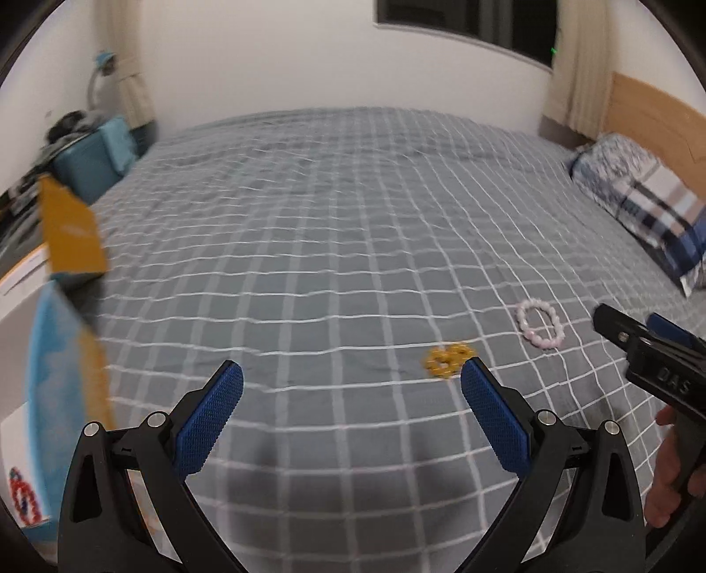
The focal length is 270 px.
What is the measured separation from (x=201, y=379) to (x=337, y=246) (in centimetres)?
24.0

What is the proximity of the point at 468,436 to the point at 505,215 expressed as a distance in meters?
0.440

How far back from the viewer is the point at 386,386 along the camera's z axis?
0.715 ft

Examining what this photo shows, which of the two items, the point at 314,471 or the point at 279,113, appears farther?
the point at 279,113

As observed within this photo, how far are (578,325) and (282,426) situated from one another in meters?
0.359

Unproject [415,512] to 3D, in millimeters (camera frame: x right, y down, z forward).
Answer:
(47, 161, 143)

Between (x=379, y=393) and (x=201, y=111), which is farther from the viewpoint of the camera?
(x=201, y=111)

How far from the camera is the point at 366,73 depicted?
2.519ft

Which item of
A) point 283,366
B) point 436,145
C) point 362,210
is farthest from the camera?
point 436,145

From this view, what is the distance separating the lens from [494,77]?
0.729 meters

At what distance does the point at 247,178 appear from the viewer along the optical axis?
56.4cm

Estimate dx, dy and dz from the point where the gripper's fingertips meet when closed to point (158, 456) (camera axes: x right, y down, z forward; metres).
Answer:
(-0.048, 0.007, -0.085)

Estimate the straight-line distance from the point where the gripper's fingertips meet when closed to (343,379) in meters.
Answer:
0.101

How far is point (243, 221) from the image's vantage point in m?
0.423

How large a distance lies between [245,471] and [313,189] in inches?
19.51

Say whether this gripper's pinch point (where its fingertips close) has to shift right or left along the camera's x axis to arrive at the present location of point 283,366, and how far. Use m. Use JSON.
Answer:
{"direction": "left", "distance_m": 0.060}

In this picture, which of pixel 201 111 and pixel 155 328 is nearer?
pixel 155 328

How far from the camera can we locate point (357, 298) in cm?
28.7

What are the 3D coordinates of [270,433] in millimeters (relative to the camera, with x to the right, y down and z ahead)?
(-65, 115, 188)

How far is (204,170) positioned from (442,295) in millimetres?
697

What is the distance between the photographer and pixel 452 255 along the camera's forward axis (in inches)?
13.74

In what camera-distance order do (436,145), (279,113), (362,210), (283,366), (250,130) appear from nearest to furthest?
1. (283,366)
2. (362,210)
3. (436,145)
4. (250,130)
5. (279,113)

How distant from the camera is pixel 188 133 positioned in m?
0.797

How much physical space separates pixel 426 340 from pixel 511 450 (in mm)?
190

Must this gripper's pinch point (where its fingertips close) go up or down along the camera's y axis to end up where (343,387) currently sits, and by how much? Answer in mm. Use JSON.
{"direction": "down", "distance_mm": 47}

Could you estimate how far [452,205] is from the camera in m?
0.479

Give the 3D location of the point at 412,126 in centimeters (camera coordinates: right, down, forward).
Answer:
(19.9, -52.9, 74.8)
